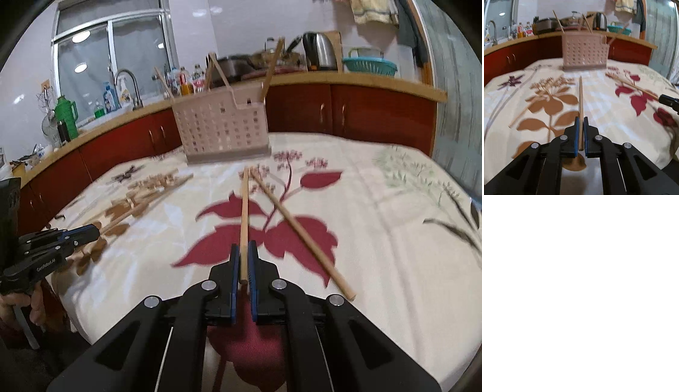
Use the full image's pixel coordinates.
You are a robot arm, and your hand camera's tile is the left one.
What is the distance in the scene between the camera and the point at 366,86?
1.297 feet

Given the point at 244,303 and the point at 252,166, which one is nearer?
the point at 244,303

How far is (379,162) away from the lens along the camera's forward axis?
27.1 centimetres

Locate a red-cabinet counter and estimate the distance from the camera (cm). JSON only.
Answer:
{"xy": [362, 106], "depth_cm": 44.7}

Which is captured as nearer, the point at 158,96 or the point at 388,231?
the point at 388,231

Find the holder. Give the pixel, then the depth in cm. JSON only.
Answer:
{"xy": [223, 130], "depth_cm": 32.9}

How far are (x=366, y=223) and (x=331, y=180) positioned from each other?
99 millimetres

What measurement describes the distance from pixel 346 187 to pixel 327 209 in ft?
0.197

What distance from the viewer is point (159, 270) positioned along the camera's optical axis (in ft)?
0.528

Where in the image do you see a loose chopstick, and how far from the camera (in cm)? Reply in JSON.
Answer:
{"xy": [299, 232], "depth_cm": 17.2}

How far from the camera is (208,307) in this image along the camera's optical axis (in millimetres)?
67

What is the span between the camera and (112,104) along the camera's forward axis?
975mm

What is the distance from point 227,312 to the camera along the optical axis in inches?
2.47

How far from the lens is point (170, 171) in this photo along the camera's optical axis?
1.257 ft

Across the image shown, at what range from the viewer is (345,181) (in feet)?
0.778

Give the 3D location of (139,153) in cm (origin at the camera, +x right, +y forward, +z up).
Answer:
(-50.9, 78.7, 24.9)

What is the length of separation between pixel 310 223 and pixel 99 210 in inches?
15.25

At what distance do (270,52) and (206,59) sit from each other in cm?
63.4

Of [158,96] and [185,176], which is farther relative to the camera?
[158,96]

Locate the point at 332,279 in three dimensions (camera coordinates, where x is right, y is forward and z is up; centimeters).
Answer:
(7.2, 12.5, -6.0)
